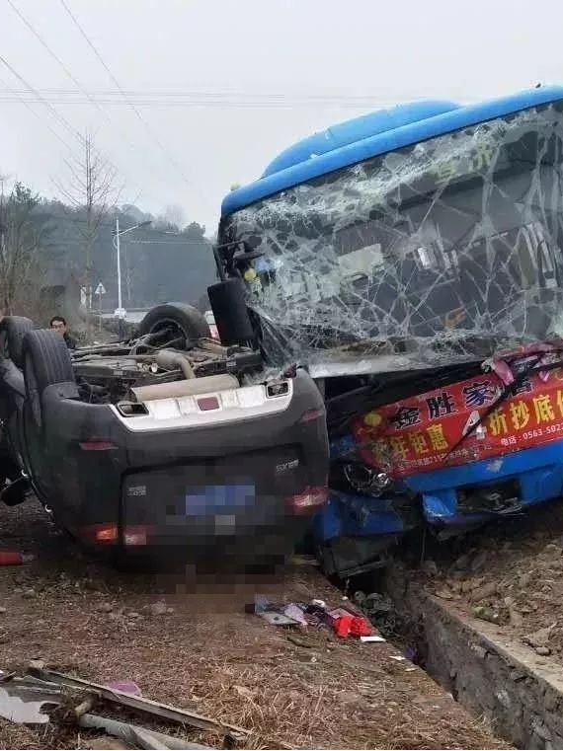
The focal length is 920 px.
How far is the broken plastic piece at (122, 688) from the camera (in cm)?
414.1
